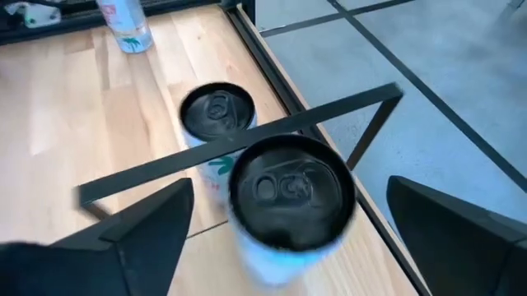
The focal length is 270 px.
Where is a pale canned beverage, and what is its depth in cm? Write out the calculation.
Position in the image: (291, 186)
Edge pixels: (269, 137), (312, 264)
Apparent span = √((312 - 269)² + (264 - 137)²) = 134 px
Real span ≈ 5.6 cm
Depth = focal length × real span / apparent span = 270 × 5.6 / 134 = 11.3 cm
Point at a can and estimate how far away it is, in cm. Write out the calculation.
Position in the image: (123, 13)
Edge pixels: (112, 29), (144, 14)
Apparent span = √((144 - 112)² + (29 - 14)²) = 35 px
Real span ≈ 5.4 cm
Depth = focal length × real span / apparent span = 270 × 5.4 / 35 = 41.7 cm
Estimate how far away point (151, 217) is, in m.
0.075
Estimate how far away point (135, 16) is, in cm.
40.3
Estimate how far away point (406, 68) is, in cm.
169.1
